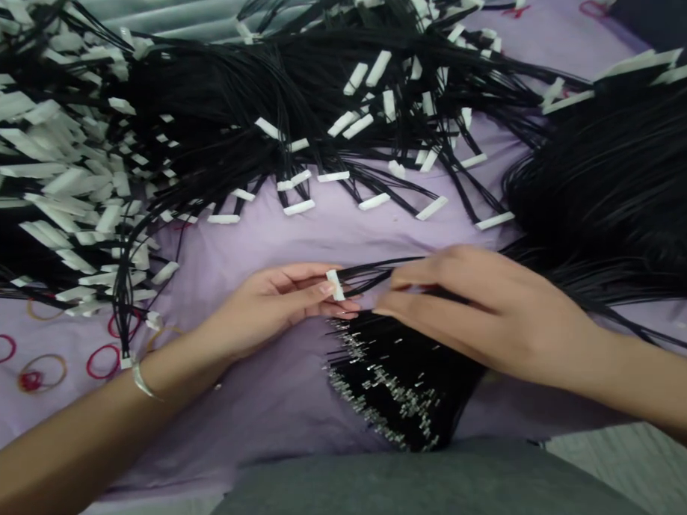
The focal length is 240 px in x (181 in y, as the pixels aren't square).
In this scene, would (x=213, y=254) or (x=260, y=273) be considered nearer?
(x=260, y=273)

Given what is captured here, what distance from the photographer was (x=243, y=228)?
0.231 meters

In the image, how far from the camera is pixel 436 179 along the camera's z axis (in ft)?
0.858

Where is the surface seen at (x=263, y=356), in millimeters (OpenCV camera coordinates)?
(-72, 118, 201)

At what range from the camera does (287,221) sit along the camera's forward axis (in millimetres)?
238

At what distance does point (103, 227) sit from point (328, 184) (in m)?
0.206

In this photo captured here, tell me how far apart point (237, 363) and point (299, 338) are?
0.208 feet

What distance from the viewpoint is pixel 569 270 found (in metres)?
0.206

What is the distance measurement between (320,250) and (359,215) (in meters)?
0.063

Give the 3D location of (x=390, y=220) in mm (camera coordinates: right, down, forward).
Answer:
(45, -48, 244)

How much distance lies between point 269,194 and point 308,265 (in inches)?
4.69

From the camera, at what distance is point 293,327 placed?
0.204 meters

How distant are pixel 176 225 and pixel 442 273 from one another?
0.252 metres

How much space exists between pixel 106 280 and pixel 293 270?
14.5 cm

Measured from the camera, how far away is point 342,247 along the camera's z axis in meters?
0.233

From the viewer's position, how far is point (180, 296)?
8.10 inches

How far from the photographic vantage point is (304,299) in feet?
0.564

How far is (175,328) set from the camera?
200 millimetres

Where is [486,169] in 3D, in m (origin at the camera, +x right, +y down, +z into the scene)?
(0.141, -0.118, 0.261)
